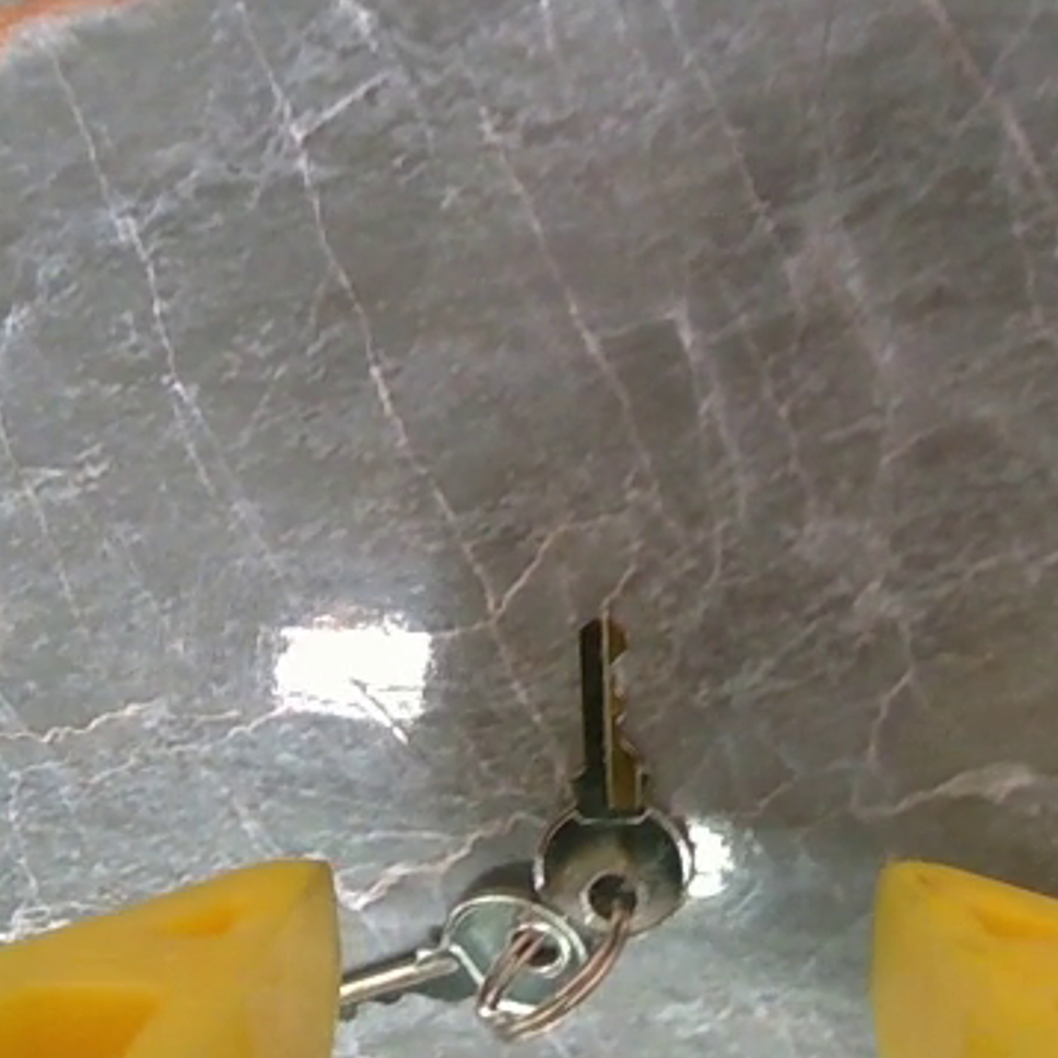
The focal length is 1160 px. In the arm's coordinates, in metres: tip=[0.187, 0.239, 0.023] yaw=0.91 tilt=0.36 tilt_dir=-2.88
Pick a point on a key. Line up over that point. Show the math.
Key: pixel (598, 740)
Spot straight below the gripper: (637, 855)
Offset right in the picture ≈ -0.004 m
Offset up in the picture ≈ 0.011 m
Picture right, in the arm's axes = (cos(yaw), sin(yaw)) = (cos(0.91), sin(0.91)) = (0.614, 0.790)
Picture up, in the arm's axes = (-sin(yaw), cos(yaw)) = (-0.790, 0.614)
Move = offset right × picture right + offset up × picture up = -0.004 × (0.614, 0.790) + 0.011 × (-0.790, 0.614) = (-0.011, 0.004) m
Target = tip + move = (0.187, 0.239) + (-0.011, 0.004) = (0.176, 0.243) m
Length of the move = √((-0.011)² + 0.004²) = 0.012 m
Lined up already (within 0.02 m)? 0.012 < 0.02, so yes
